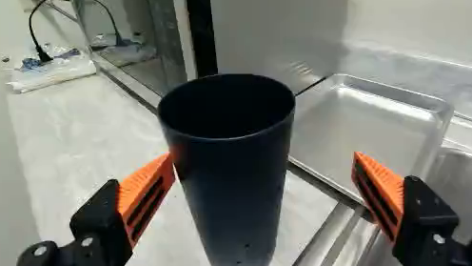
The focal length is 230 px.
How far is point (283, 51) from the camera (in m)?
0.366
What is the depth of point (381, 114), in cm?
45.3
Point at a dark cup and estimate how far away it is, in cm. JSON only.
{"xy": [226, 122], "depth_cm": 20.7}
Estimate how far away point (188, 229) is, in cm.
25.0
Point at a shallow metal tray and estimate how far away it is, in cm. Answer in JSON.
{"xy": [345, 114], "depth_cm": 45.4}
